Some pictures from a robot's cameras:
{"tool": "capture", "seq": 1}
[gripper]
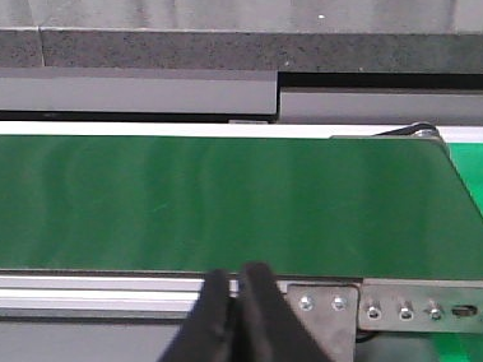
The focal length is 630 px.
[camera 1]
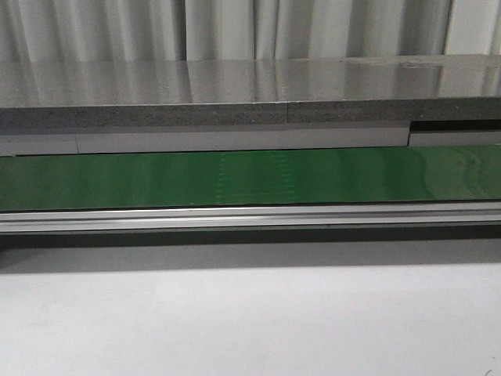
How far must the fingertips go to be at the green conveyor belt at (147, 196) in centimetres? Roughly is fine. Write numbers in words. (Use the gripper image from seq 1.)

twenty-six centimetres

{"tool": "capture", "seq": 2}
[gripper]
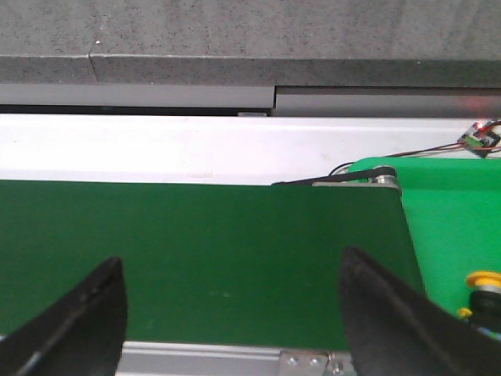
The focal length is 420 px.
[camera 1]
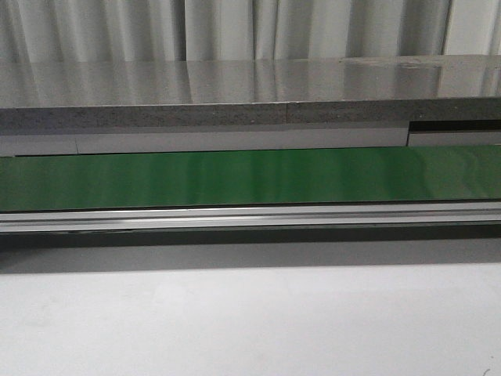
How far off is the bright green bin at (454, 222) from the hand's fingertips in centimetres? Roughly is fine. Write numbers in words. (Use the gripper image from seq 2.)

thirty-nine centimetres

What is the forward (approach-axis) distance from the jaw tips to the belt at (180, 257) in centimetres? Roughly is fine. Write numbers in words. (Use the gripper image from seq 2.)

twenty centimetres

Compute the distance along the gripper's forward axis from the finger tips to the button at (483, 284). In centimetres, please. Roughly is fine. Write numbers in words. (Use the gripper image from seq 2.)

twenty-one centimetres

